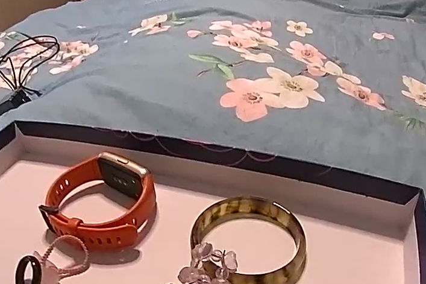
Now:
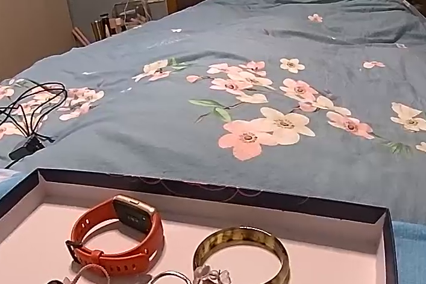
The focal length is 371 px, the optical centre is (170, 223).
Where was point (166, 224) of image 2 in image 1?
[160, 188]
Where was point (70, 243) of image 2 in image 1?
[44, 209]
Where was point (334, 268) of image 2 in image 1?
[356, 254]
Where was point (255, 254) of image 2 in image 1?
[266, 231]
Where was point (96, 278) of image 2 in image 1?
[72, 252]
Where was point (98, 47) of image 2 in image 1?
[94, 1]
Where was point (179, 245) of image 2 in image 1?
[174, 215]
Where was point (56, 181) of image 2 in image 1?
[36, 135]
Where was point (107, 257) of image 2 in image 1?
[87, 227]
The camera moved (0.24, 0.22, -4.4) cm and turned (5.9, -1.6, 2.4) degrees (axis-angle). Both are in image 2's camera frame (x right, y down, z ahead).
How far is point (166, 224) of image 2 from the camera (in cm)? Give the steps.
In image 1: (160, 188)
Lens distortion: small
Corrected for the turn = (160, 188) rotated by (-5.9, 1.6, -2.4) degrees = (170, 227)
Shift in x = 170 − 166 = 4 px, too small to triangulate
Depth by eye ≈ 28.4 cm
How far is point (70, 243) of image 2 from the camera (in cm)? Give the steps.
In image 1: (44, 209)
Lens distortion: too large to triangulate
Depth by eye ≈ 25.2 cm
